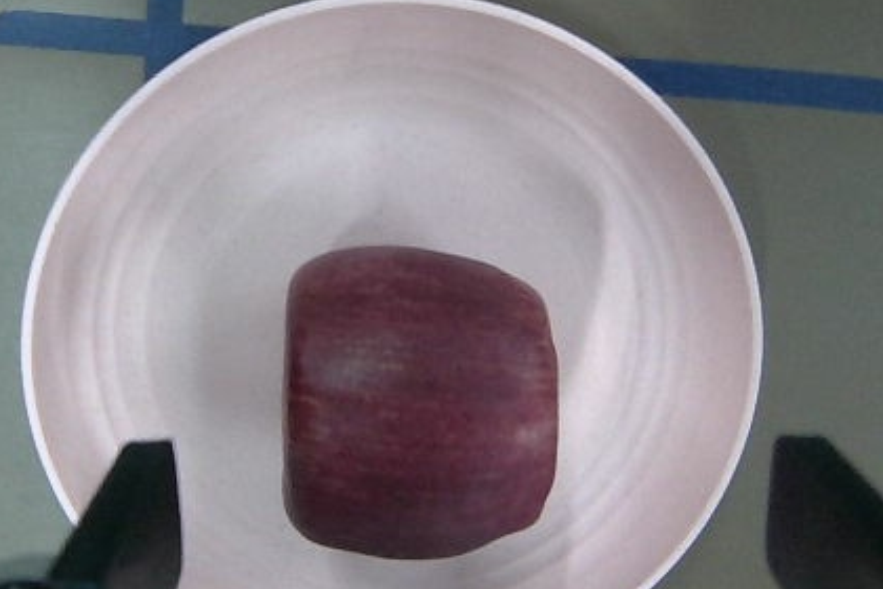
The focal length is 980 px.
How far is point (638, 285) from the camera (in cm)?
28.0
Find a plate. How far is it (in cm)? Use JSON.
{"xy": [436, 120], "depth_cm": 27.2}
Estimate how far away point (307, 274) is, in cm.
23.5
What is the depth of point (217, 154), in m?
0.268
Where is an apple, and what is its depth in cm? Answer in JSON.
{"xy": [421, 404], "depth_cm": 21.0}
